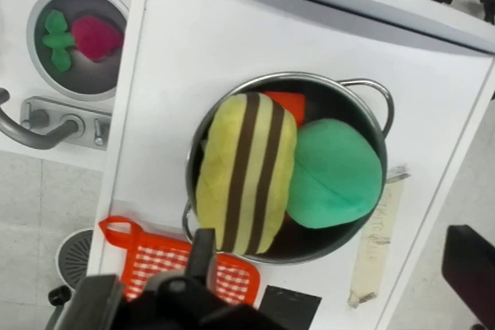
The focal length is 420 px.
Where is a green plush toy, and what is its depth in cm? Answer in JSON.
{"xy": [337, 173], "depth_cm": 23.1}
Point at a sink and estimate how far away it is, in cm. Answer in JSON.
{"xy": [32, 50], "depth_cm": 61.7}
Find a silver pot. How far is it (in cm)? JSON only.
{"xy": [303, 242], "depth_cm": 27.5}
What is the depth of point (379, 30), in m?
0.279
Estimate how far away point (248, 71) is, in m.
0.283
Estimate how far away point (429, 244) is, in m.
1.296
